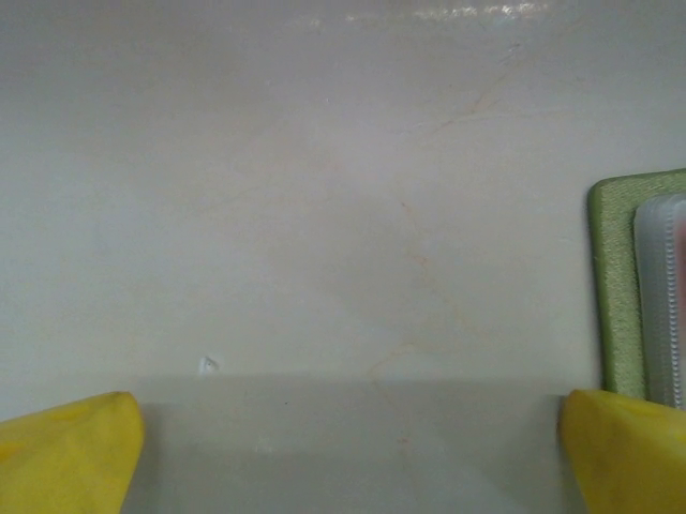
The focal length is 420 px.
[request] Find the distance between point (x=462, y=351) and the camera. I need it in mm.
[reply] 97 mm.
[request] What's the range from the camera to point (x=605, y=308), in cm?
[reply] 9.3 cm.
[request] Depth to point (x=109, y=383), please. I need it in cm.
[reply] 10.6 cm.
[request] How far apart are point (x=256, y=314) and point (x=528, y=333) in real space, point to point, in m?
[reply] 0.064 m.
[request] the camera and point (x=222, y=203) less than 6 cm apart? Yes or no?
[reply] No.
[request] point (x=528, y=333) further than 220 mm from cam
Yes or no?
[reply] No.
